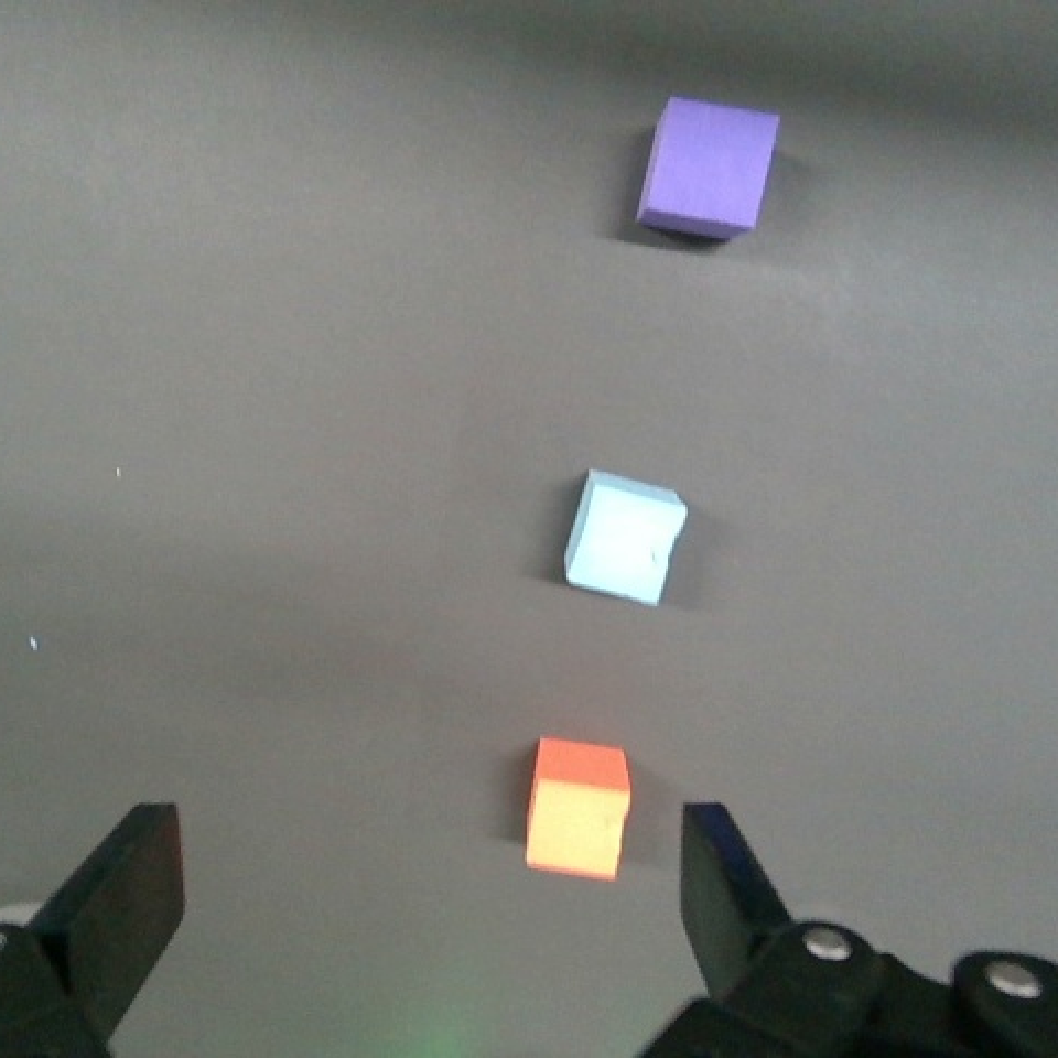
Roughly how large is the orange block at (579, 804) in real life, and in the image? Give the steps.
True size ≈ 8.8 cm
Endpoints: (569, 874), (588, 743)
Apparent size = √((588 − 569)² + (874 − 743)²) = 132 px
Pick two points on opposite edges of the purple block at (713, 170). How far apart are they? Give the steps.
True size ≈ 6.4 cm
Endpoints: (651, 158), (763, 180)
Apparent size = √((763 − 651)² + (180 − 158)²) = 114 px
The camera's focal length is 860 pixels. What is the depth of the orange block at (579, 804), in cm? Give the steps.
Depth = focal length × true size / apparent size = 860 × 8.8 / 132 = 57.3 cm
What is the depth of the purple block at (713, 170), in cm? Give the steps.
Depth = focal length × true size / apparent size = 860 × 6.4 / 114 = 48.3 cm
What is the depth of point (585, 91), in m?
0.525
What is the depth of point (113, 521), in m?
0.607
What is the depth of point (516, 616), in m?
0.596
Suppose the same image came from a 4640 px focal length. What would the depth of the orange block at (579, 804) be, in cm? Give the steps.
Depth = focal length × true size / apparent size = 4640 × 8.8 / 132 = 309.3 cm
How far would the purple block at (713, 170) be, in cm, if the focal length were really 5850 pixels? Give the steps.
Depth = focal length × true size / apparent size = 5850 × 6.4 / 114 = 328.4 cm
